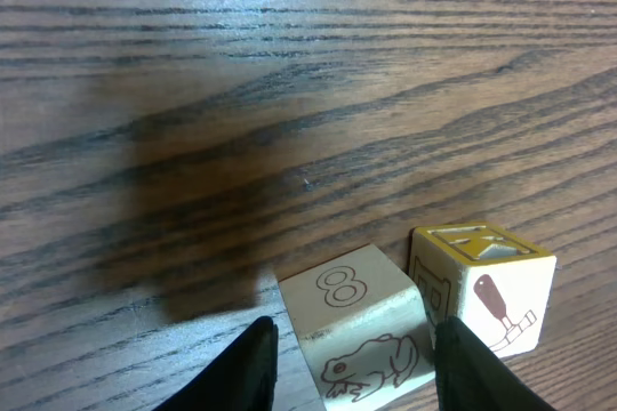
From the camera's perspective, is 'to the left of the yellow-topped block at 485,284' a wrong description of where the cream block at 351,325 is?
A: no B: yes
A
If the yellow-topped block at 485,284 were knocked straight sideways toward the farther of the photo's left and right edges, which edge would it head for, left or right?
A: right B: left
B
